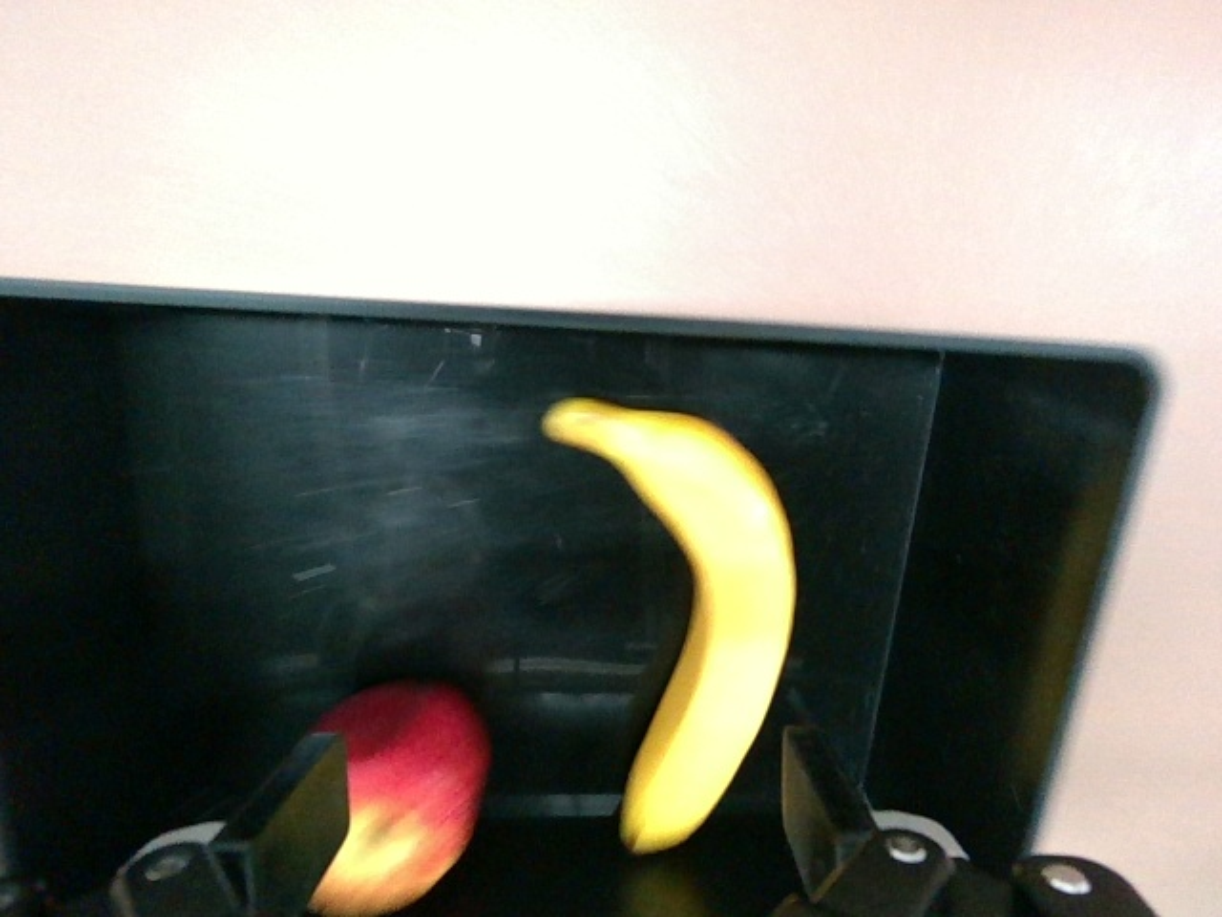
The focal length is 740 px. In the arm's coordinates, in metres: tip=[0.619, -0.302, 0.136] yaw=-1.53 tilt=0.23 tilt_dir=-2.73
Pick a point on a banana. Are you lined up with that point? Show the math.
Banana: pixel (684, 467)
Where the gripper would land: (561, 520)
Offset right in the image ≈ 0.043 m
Offset up in the image ≈ 0.030 m
Image right, in the arm's axes = (cos(yaw), sin(yaw)) = (cos(-1.53), sin(-1.53)) = (0.041, -0.999)
Image up, in the arm's axes = (-sin(yaw), cos(yaw)) = (0.999, 0.041)
Move = offset right × image right + offset up × image up = 0.043 × (0.041, -0.999) + 0.030 × (0.999, 0.041) = (0.032, -0.042) m
Goal = tip + move = (0.619, -0.302) + (0.032, -0.042) = (0.651, -0.344) m
Distance to move = √(0.032² + (-0.042)²) = 0.053 m
Lined up (within 0.02 m)? 0.053 ≥ 0.02, so no
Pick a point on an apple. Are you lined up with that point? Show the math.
Apple: pixel (413, 736)
Where the gripper would land: (561, 520)
Offset right in the image ≈ -0.057 m
Offset up in the image ≈ -0.064 m
Image right, in the arm's axes = (cos(yaw), sin(yaw)) = (cos(-1.53), sin(-1.53)) = (0.041, -0.999)
Image up, in the arm's axes = (-sin(yaw), cos(yaw)) = (0.999, 0.041)
Move = offset right × image right + offset up × image up = -0.057 × (0.041, -0.999) + (-0.064) × (0.999, 0.041) = (-0.066, 0.054) m
Goal = tip + move = (0.619, -0.302) + (-0.066, 0.054) = (0.553, -0.248) m
Distance to move = √((-0.066)² + 0.054²) = 0.085 m
Lined up (within 0.02 m)? 0.085 ≥ 0.02, so no
